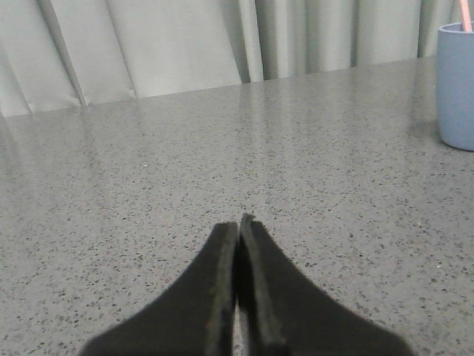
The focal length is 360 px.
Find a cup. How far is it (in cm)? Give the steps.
Pixel: (457, 84)
Opposite edges: (455, 24), (455, 146)
Size in the image = 146 - 24 = 122 px
Physical size ≈ 11.1 cm
Depth = focal length · physical size / size in the image = 360 · 11.1 / 122 = 32.8 cm
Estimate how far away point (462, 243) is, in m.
0.224
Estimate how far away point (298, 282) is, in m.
0.080
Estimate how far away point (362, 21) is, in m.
0.700
